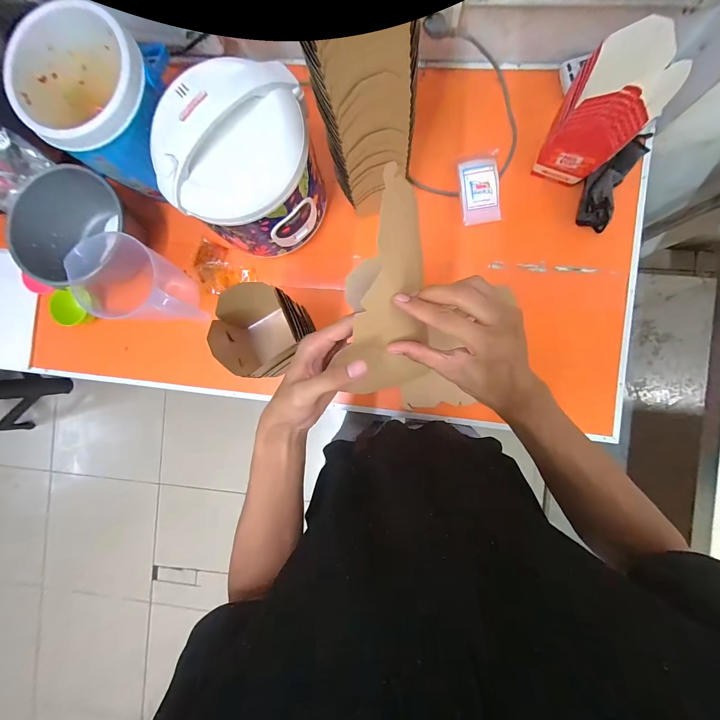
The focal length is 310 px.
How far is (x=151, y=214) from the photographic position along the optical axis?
728 mm

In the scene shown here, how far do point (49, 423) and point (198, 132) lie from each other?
188.1 cm

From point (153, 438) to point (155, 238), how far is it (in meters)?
1.23

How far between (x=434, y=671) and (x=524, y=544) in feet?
0.55

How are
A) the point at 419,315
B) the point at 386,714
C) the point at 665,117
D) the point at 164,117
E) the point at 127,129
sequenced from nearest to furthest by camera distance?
the point at 419,315 → the point at 386,714 → the point at 164,117 → the point at 127,129 → the point at 665,117

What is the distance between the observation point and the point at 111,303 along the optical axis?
663 millimetres

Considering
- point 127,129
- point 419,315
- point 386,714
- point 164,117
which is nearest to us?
point 419,315

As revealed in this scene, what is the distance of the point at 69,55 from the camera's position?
1.770 ft

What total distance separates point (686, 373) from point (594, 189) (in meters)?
1.09

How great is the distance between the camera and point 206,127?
459 millimetres

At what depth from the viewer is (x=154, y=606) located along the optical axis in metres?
1.54

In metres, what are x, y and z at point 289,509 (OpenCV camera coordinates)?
(-0.082, 0.173, 0.362)

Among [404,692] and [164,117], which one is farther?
[164,117]

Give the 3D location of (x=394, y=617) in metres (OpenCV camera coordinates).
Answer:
(0.043, 0.317, 0.382)

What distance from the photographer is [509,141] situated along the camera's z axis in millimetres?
635

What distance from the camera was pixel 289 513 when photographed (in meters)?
0.36

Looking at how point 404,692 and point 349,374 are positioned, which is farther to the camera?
point 404,692

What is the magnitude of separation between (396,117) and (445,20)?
0.906ft

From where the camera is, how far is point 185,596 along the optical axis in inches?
63.50

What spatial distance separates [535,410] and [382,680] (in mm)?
343

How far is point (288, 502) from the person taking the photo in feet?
1.18

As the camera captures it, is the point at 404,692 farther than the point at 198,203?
No

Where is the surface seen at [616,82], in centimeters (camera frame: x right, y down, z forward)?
(40.0, -43.3, 48.5)
